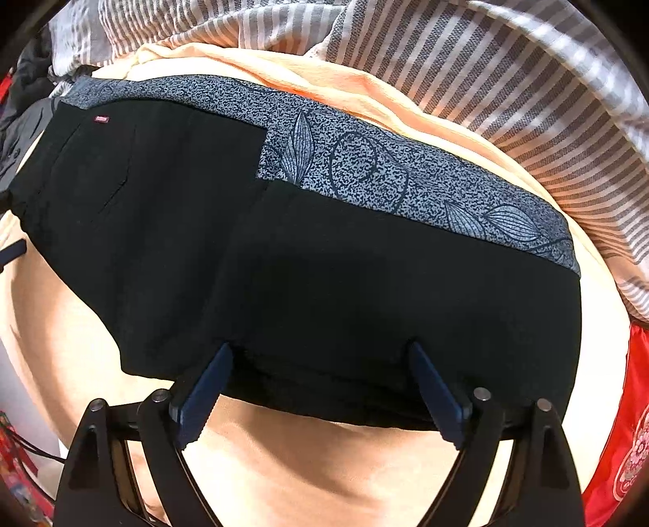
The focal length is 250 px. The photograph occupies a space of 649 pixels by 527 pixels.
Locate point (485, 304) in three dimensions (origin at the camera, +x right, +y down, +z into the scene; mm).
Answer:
(117, 20, 146)

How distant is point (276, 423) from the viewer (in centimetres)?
14.7

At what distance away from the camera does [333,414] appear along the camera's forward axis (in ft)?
0.43

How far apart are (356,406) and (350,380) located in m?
0.02

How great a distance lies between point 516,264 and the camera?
15.5cm

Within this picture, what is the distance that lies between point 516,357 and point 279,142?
0.24 metres

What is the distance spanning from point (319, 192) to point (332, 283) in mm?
66

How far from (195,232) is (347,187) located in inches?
4.32

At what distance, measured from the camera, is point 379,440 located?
0.14 meters

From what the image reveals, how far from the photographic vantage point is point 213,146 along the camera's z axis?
16.8 centimetres

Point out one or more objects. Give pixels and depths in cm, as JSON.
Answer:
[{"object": "peach blanket", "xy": [304, 465], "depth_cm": 14.0}]

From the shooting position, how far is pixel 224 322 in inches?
5.65

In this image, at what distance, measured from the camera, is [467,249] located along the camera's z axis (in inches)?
6.26

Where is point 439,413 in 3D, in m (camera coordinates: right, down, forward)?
(0.049, 0.055, 0.081)

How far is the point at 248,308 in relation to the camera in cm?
14.5
